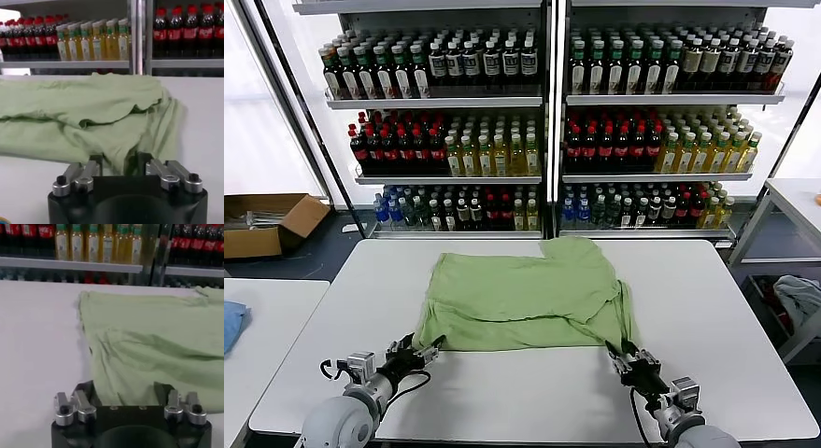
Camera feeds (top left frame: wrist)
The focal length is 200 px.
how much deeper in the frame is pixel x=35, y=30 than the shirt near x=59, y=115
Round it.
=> around 32 inches
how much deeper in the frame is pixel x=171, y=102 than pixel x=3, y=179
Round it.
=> around 5 inches
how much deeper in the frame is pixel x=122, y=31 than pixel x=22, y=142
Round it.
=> around 29 inches
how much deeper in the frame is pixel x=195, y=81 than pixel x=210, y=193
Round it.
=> around 12 inches
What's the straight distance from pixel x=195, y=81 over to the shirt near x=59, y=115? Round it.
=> around 13 inches
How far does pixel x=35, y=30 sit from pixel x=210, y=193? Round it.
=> around 49 inches
